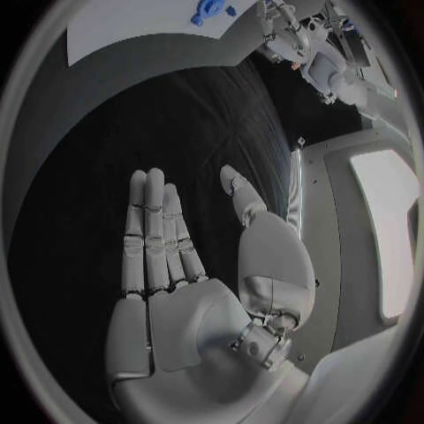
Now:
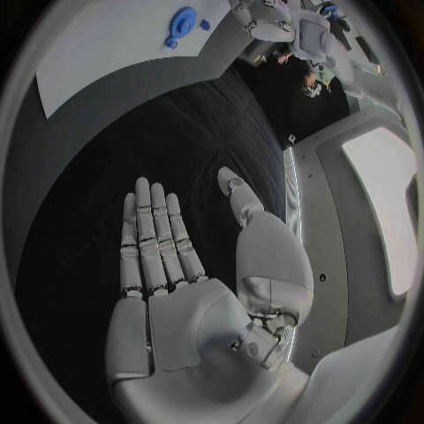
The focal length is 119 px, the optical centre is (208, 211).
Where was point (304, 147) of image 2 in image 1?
[312, 152]
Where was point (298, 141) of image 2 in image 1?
[307, 145]
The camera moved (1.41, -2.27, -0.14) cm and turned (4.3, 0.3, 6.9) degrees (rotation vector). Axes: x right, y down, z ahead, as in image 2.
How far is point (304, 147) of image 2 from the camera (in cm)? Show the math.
In image 1: (312, 152)
Lens distortion: too large to triangulate
Depth ≈ 193.7 cm
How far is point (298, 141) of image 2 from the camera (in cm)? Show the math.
In image 1: (307, 145)
Lens distortion: too large to triangulate
Depth ≈ 216.1 cm
